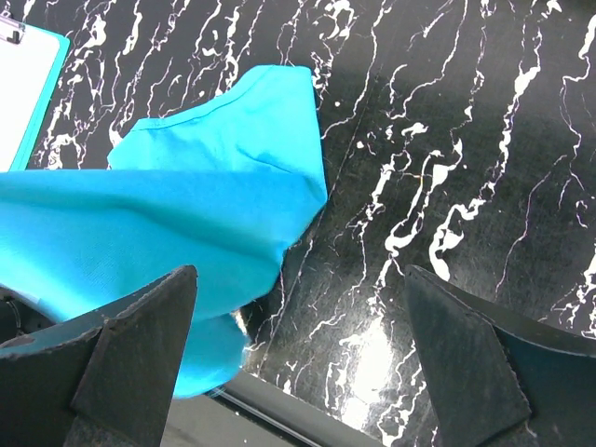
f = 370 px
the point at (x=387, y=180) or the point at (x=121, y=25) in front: The point at (x=387, y=180)
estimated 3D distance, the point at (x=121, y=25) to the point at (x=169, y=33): 7.0cm
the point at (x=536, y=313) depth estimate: 31.1cm
